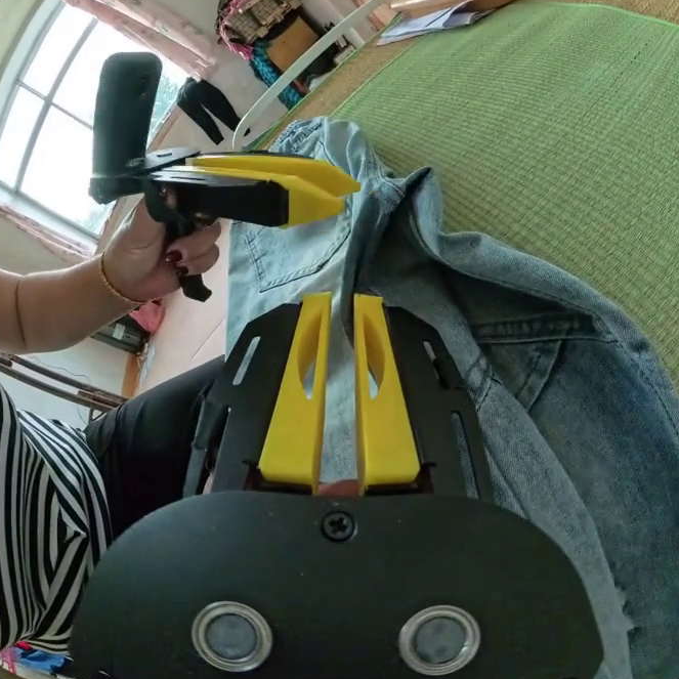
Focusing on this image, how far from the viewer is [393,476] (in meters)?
0.064

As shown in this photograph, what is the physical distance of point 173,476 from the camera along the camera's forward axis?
35.1 cm

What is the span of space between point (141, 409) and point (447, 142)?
573 millimetres

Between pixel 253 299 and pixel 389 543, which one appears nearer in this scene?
pixel 389 543

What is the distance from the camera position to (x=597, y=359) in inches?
5.10

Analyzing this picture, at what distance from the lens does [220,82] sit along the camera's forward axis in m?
2.005

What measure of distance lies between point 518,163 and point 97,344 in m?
4.638

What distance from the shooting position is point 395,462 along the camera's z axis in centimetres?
6.6

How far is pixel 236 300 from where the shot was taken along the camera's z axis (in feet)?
1.371

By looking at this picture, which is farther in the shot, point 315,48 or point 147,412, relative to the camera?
point 315,48

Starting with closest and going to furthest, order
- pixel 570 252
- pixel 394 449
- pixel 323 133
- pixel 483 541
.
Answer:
pixel 483 541 → pixel 394 449 → pixel 570 252 → pixel 323 133

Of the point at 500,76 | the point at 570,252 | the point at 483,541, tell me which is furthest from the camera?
the point at 500,76

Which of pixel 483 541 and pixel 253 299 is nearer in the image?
pixel 483 541

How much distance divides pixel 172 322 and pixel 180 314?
23.0 cm

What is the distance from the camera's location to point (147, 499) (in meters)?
0.328

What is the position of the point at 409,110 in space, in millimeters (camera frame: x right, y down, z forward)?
(107, -344, 342)

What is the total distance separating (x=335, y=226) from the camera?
33.7cm

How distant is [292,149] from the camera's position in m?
0.440

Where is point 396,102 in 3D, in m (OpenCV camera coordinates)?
(0.096, -0.389, 0.371)

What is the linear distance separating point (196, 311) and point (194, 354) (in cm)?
48.5

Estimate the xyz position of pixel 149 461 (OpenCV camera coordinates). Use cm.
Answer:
(-27.4, 18.3, 35.1)

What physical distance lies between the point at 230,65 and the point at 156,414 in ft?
10.667

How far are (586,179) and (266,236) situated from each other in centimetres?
43.4
